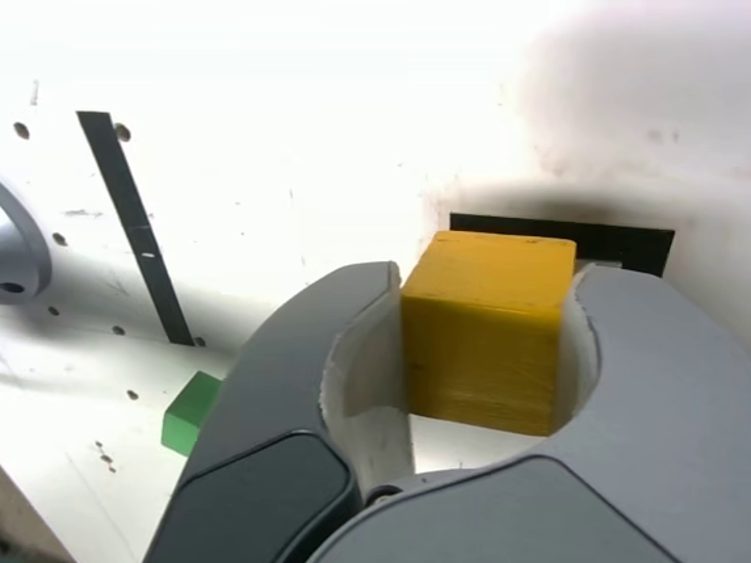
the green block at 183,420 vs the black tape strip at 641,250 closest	the black tape strip
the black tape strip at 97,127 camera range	26 cm
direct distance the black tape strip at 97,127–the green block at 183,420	18 cm
